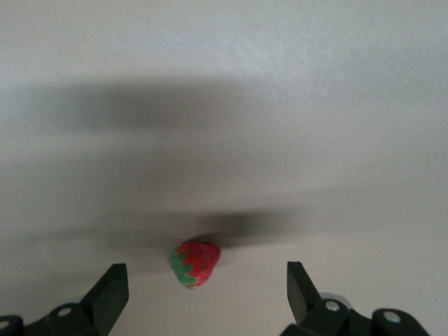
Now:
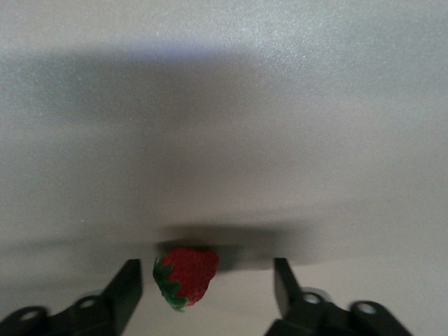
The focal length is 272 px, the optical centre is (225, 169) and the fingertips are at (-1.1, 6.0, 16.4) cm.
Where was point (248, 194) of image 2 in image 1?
[245, 184]
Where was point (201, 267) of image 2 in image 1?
[206, 255]
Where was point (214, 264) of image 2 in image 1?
[217, 253]
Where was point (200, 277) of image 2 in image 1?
[206, 263]
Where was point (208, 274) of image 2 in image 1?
[213, 261]
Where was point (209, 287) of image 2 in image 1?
[215, 269]
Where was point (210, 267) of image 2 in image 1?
[214, 255]
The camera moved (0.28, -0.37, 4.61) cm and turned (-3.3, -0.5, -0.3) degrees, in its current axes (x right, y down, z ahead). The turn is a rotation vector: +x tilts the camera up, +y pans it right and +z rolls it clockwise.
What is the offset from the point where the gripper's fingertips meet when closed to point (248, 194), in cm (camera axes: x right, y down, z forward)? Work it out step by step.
Match in image 1: (245, 184)
Lens distortion: too large to triangulate
Depth ≈ 14.9 cm
Right of the camera = (x - centre x) * depth / focal length = (248 - 225) * 14.9 / 272 = 1.3 cm
Down from the camera = (y - centre y) * depth / focal length = (194 - 169) * 14.9 / 272 = 1.4 cm
From the fingertips = (right, down, depth) - fingertips = (1.3, 1.4, 14.9) - (-1.1, 6.0, 16.4) = (2.4, -4.6, -1.5) cm
Between the fingers? no
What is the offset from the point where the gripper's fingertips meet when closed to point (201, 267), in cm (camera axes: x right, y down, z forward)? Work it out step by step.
Match in image 1: (206, 255)
Lens distortion: small
Corrected for the turn = (206, 255) rotated by (3.3, 0.5, 0.3) degrees = (208, 238)
Shift in y = 238 - 267 = -29 px
Pixels from centre = 238 - 169 = 69 px
Depth = (focal length * move down - pixels from centre * move ahead) / shift = (272 * (-0.37) - 69 * 4.61) / (-29) = (-100.64 - 318.09) / (-29) = -418.73 / (-29) = 14.4 cm
Right of the camera = (x - centre x) * depth / focal length = (201 - 225) * 14.4 / 272 = -1.3 cm
Down from the camera = (y - centre y) * depth / focal length = (267 - 169) * 14.4 / 272 = 5.2 cm
From the fingertips = (right, down, depth) - fingertips = (-1.3, 5.2, 14.4) - (-1.1, 6.0, 16.4) = (-0.2, -0.8, -2.0) cm
Between the fingers? yes
